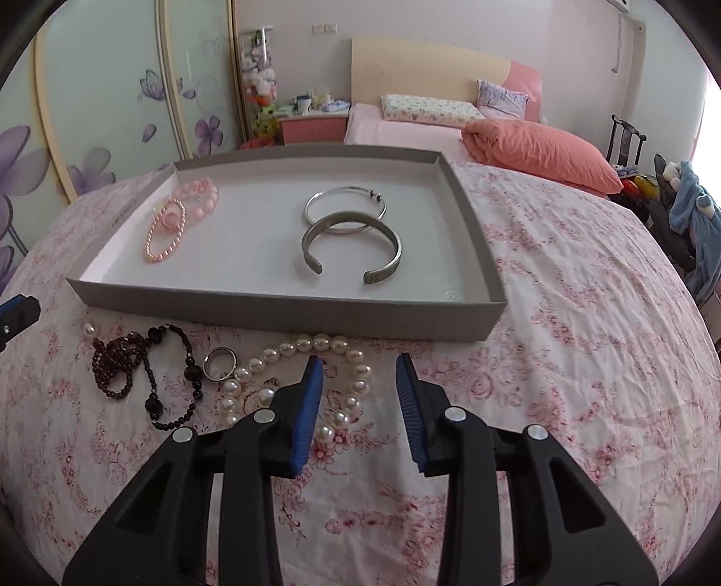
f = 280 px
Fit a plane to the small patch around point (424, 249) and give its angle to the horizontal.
0 degrees
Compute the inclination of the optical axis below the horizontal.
49 degrees
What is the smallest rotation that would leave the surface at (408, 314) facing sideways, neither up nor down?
3 degrees
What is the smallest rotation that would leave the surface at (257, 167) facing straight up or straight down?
50 degrees
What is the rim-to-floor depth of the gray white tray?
3.2 centimeters
